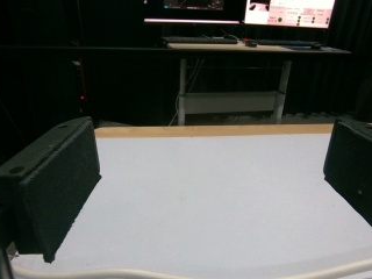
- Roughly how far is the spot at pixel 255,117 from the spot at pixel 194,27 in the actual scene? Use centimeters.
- 108.2 centimeters
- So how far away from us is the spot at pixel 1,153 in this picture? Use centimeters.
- 124.2 centimeters
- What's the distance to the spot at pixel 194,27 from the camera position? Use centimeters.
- 171.0 centimeters
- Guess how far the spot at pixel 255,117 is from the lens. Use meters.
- 2.413 meters
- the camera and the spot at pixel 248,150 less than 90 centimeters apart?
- Yes
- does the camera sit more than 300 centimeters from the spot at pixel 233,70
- No
